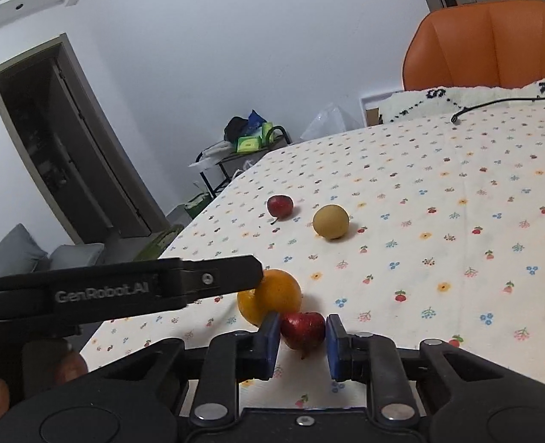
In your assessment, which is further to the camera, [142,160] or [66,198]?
[66,198]

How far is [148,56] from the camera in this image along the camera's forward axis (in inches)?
77.22

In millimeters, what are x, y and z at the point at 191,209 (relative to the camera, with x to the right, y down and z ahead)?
(-545, -82, 2106)

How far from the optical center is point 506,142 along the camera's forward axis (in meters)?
0.249

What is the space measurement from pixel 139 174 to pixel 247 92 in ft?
4.286

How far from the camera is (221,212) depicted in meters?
0.397

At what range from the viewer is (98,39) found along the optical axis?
203.7 centimetres

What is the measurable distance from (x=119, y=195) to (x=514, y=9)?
2.964 meters

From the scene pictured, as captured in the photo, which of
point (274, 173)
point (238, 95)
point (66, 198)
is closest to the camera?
point (274, 173)

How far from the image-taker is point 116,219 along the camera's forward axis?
3.021 metres

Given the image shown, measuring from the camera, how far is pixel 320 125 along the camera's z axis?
1.502 meters

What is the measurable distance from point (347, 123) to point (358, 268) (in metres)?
1.412

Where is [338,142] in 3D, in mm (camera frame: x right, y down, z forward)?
(90, -111, 431)

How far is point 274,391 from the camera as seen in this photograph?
15.1 centimetres

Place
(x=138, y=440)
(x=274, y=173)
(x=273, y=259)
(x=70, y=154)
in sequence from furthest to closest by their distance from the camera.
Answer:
1. (x=70, y=154)
2. (x=274, y=173)
3. (x=273, y=259)
4. (x=138, y=440)

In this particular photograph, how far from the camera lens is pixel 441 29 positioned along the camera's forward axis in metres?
0.608

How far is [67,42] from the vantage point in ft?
6.364

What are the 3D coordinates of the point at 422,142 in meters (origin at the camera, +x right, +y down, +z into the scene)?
(0.166, -0.092, 0.323)

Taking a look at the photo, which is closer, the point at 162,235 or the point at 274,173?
the point at 274,173

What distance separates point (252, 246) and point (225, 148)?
172.7 cm

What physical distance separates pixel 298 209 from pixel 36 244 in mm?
2095

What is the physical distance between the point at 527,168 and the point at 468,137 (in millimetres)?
96

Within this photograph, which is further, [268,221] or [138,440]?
[268,221]
